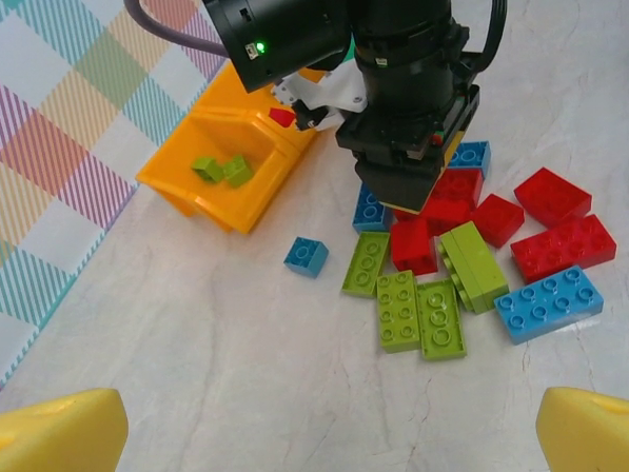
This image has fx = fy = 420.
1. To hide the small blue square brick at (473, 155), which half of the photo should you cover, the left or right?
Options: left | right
right
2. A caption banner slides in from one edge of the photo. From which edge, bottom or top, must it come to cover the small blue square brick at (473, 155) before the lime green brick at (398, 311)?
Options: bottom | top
top
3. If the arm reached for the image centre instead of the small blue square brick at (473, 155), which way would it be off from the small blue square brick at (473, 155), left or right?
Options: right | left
left
